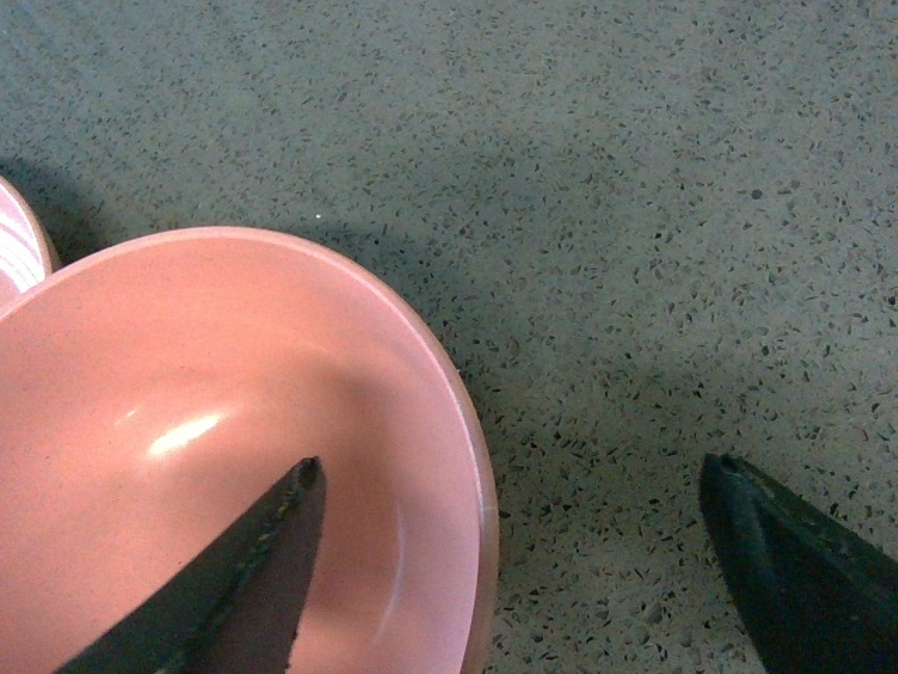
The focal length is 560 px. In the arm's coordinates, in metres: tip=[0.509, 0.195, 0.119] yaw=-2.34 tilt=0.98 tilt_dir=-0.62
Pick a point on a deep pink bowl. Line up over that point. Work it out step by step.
Deep pink bowl: at (170, 407)
Spot straight below the gripper: (493, 469)
Error right in the image ≈ -0.094 m
Error up in the image ≈ 0.027 m
Image right, in the arm's axes = (cos(yaw), sin(yaw)) = (cos(-2.34), sin(-2.34)) = (-0.696, -0.718)
Image up, in the arm's axes = (-sin(yaw), cos(yaw)) = (0.718, -0.696)
Move = error right * image right + error up * image up = -0.094 * (-0.696, -0.718) + 0.027 * (0.718, -0.696) = (0.085, 0.049) m
New position = tip + move = (0.509, 0.195) + (0.085, 0.049) = (0.594, 0.244) m
Length of the move = sqrt(0.085^2 + 0.049^2) = 0.098 m
Lined up to begin with (within 0.02 m)? 0.098 >= 0.02, so no
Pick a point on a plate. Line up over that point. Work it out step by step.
Plate: at (16, 239)
Spot straight below the gripper: (493, 469)
Error right in the image ≈ -0.164 m
Error up in the image ≈ 0.088 m
Image right, in the arm's axes = (cos(yaw), sin(yaw)) = (cos(-2.34), sin(-2.34)) = (-0.696, -0.718)
Image up, in the arm's axes = (-sin(yaw), cos(yaw)) = (0.718, -0.696)
Move = error right * image right + error up * image up = -0.164 * (-0.696, -0.718) + 0.088 * (0.718, -0.696) = (0.177, 0.057) m
New position = tip + move = (0.509, 0.195) + (0.177, 0.057) = (0.686, 0.252) m
Length of the move = sqrt(0.177^2 + 0.057^2) = 0.186 m
Lined up to begin with (within 0.02 m)? 0.186 >= 0.02, so no
